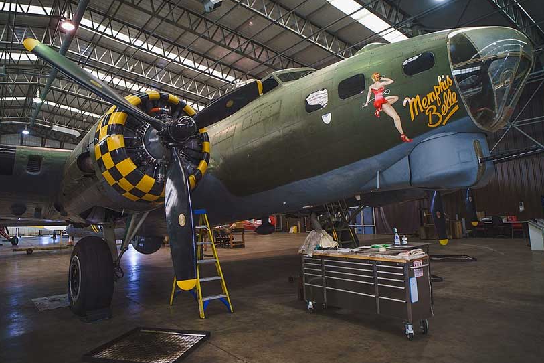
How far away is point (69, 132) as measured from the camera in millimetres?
27749

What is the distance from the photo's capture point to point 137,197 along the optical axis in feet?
16.1

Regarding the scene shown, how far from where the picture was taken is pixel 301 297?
6464mm

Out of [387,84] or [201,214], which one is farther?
[201,214]

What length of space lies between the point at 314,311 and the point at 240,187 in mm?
2576

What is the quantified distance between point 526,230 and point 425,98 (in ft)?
64.0

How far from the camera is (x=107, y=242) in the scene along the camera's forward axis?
632cm

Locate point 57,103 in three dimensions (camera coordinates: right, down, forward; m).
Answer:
(-18.55, -6.73, 28.67)

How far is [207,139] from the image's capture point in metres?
5.67

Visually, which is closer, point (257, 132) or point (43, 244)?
point (257, 132)

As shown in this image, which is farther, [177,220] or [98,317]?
[98,317]

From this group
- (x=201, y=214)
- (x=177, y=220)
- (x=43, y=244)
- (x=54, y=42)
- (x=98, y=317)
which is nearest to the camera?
(x=177, y=220)

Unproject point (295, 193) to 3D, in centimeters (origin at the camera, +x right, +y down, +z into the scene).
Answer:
(40, 21, 620)

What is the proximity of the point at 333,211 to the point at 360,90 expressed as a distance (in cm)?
483

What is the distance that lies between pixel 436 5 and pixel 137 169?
16174mm

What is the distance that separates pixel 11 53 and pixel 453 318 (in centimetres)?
2582

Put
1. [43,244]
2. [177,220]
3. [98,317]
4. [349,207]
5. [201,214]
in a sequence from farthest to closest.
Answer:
[43,244] > [349,207] > [201,214] > [98,317] > [177,220]

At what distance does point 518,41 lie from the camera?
4.74 meters

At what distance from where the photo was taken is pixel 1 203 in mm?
7052

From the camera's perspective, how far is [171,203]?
4.66 metres

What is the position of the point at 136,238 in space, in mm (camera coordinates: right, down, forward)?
(-4167, 1753, 10525)

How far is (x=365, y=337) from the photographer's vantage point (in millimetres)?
4508

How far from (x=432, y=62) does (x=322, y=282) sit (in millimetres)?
3510
